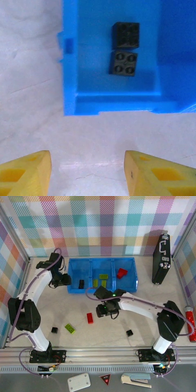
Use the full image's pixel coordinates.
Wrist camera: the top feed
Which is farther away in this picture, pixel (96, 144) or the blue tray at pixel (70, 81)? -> pixel (96, 144)
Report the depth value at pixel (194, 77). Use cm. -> 18 centimeters
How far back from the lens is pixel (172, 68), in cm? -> 21 centimeters
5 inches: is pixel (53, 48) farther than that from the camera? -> yep
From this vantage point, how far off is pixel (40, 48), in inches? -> 8 inches
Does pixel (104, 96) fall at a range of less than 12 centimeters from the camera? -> nope
